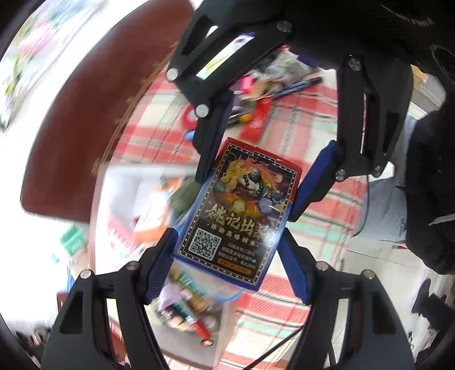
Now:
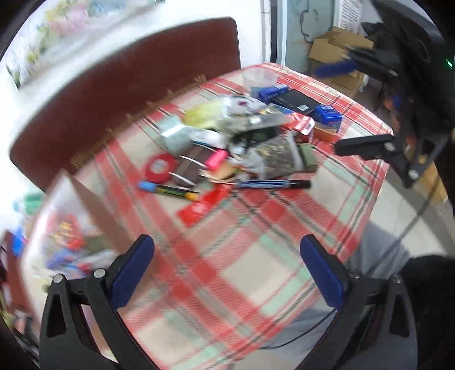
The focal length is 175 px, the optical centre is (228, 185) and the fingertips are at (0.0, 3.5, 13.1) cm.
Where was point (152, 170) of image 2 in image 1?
[191, 119]
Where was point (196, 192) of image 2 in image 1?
[246, 113]
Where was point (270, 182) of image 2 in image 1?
[295, 85]
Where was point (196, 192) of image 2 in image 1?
[247, 113]
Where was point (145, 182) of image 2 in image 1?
[189, 132]
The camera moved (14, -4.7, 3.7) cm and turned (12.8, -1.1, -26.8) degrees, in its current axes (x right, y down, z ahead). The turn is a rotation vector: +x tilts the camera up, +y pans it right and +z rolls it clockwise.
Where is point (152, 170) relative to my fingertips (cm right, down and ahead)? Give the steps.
In image 1: (191, 119)
Lens distortion: too large to triangulate
Depth by eye: about 33.6 cm
Right of the camera: about -15.6 cm
Down from the camera: about -3.2 cm
Offset = (right, down, depth) - fingertips = (-15.6, -3.2, 33.6) - (0.0, 3.5, 13.1) = (-15.6, -6.7, 20.5) cm
Would closing now pinch that exact spot? no
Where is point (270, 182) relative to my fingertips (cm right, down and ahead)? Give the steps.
In image 1: (295, 85)
Lens distortion: too large to triangulate
Depth by eye: about 29.6 cm
Right of the camera: about 7.3 cm
Down from the camera: about -0.7 cm
Offset = (right, down, depth) - fingertips = (7.3, -0.7, 29.6) - (0.0, 3.5, 13.1) = (7.3, -4.2, 16.5) cm
Would closing now pinch that exact spot? no
